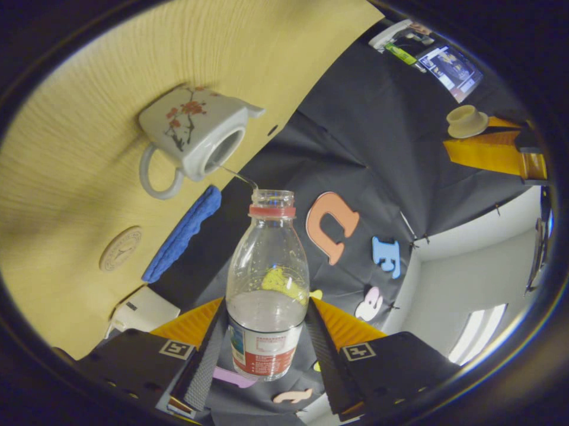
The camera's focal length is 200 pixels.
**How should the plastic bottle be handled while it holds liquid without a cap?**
Grip it gently and keep it upright so it isn't crushed and nothing spills.

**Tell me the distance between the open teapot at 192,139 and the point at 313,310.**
I get 13.7 centimetres.

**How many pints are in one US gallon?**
Eight pints

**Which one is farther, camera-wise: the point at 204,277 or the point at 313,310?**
The farther one is the point at 204,277.

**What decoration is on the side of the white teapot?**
It has a painted branch with reddish flowers.

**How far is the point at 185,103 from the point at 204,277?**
Roughly 67.3 centimetres.

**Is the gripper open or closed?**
Closed around a bottle

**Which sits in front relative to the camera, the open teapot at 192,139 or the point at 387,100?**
The open teapot at 192,139 is the nearer one.

